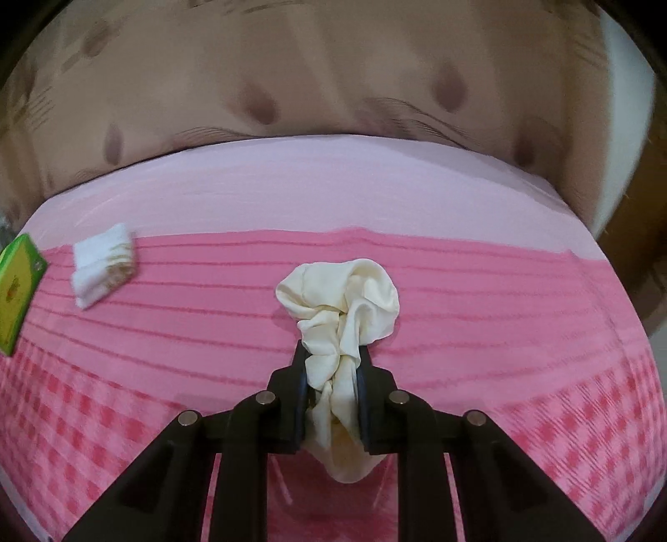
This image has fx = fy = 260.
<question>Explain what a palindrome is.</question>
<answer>A palindrome is a word or phrase that reads the same forwards and backwards.</answer>
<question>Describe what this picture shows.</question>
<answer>A black two-fingered gripper holds a crumpled cream cloth above a round surface with a pink striped and checked cover, with a small white bundle and a green and yellow item off to the left.</answer>
<question>What's the depth to the spot at (447, 157)? I need it in millimetres.</question>
<answer>286mm</answer>
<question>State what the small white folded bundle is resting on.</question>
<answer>It is resting on the pink striped and checked cloth.</answer>
<question>How far back from the lens is the spot at (305, 175)? I need it in millimetres.</question>
<answer>240mm</answer>
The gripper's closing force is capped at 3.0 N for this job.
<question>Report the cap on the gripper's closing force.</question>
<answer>3.0 N</answer>
<question>If I drew a straight line from the cream cloth near (340, 300) to the spot at (305, 175), how long would it be? I need it in millimetres.</question>
<answer>175mm</answer>
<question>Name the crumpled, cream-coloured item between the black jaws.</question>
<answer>A piece of cloth</answer>
